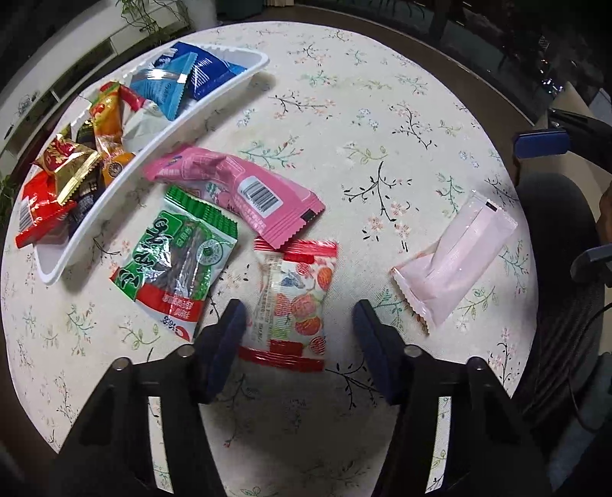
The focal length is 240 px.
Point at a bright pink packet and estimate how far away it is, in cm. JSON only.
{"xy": [272, 204], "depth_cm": 13.3}
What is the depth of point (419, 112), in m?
0.20
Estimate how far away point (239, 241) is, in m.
0.15
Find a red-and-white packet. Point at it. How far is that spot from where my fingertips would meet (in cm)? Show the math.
Where the fingertips would meet: pixel (298, 308), depth ≈ 13.1 cm
Red-and-white packet: pixel (285, 335), depth ≈ 12.7 cm
Forward = object depth − fingertip depth = 12.7 − 13.1 = -0.4 cm
Right of the fingertips ≈ -0.7 cm
Down from the fingertips ≈ 1.6 cm
Total distance = √(forward² + right² + down²) = √((-0.4)² + (-0.7)² + 1.6²) = 1.8 cm
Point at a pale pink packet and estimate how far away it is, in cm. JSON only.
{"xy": [434, 280], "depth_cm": 12.4}
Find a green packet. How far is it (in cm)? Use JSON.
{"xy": [175, 263], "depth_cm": 13.4}
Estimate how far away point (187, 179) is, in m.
0.15
